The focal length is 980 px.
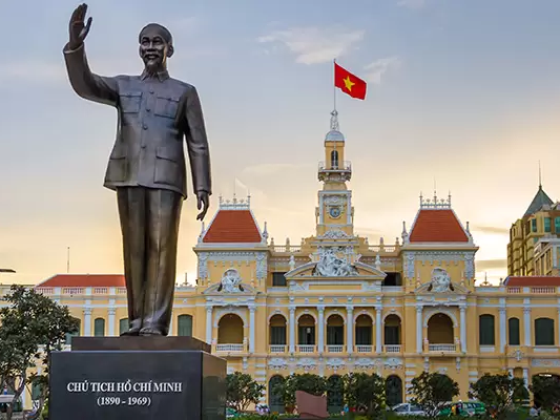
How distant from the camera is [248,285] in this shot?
58.8 metres

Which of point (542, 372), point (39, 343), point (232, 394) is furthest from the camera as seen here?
point (542, 372)

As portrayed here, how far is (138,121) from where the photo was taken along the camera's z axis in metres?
9.96

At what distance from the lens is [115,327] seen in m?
60.4

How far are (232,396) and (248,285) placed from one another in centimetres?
1090

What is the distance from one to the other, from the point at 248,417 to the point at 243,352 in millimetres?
27842

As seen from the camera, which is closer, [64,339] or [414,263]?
[64,339]

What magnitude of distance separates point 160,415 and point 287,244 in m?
53.5

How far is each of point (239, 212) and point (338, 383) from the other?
1530 cm

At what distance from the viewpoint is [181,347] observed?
9.35m

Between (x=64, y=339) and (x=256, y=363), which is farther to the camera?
(x=256, y=363)

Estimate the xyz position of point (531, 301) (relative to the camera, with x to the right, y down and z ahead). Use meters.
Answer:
(15.13, 5.54, 59.12)

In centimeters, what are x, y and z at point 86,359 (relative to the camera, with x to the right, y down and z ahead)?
(-179, 139, 914)

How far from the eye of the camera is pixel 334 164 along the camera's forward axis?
63008mm

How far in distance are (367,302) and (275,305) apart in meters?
5.50

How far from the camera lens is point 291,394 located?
4934 cm

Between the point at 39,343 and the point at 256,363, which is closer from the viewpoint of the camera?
the point at 39,343

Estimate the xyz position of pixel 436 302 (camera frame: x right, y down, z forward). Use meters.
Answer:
(9.28, 5.51, 58.19)

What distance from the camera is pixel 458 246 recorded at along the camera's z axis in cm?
5974

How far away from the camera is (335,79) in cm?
5501

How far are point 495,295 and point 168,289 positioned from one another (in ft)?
169

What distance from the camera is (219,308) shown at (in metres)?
58.9

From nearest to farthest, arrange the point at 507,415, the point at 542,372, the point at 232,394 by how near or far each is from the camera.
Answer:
1. the point at 507,415
2. the point at 232,394
3. the point at 542,372
